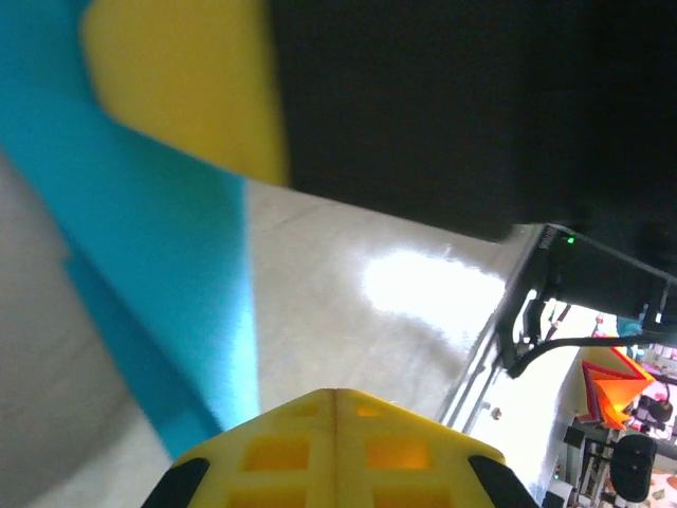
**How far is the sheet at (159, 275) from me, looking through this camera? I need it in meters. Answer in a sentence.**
The camera sees the sheet at (159, 275) at a depth of 0.087 metres.

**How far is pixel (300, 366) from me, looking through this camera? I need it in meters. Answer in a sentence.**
The camera sees pixel (300, 366) at a depth of 0.130 metres.

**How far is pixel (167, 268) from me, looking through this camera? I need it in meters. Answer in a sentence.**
The camera sees pixel (167, 268) at a depth of 0.088 metres.

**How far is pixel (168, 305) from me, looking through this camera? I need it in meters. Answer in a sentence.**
The camera sees pixel (168, 305) at a depth of 0.089 metres.

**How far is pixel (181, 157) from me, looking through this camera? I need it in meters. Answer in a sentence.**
The camera sees pixel (181, 157) at a depth of 0.086 metres.

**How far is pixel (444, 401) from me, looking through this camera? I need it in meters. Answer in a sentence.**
The camera sees pixel (444, 401) at a depth of 0.233 metres.

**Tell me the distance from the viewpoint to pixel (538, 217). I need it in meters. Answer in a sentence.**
In this image, the depth of pixel (538, 217) is roughly 0.064 metres.

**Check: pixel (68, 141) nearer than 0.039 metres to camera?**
Nope.

